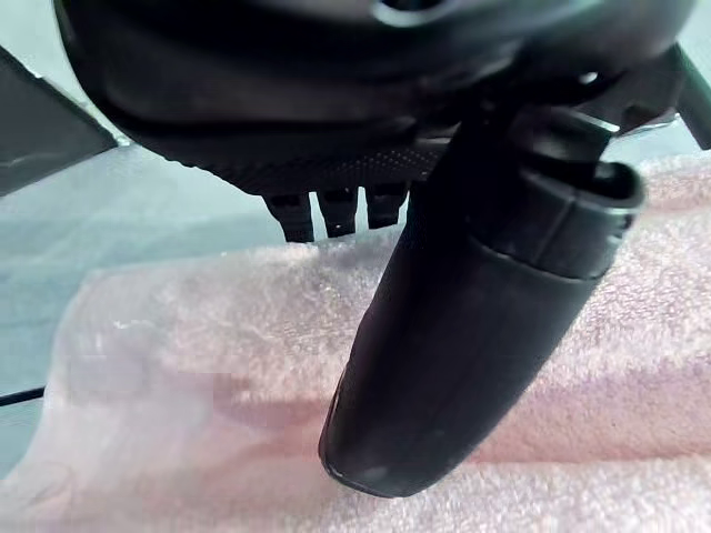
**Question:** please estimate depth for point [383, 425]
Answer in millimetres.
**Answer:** 71

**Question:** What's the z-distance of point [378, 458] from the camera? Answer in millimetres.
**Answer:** 77

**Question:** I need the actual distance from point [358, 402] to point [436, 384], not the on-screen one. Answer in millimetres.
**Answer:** 20

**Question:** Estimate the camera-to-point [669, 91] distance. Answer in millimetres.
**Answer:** 54

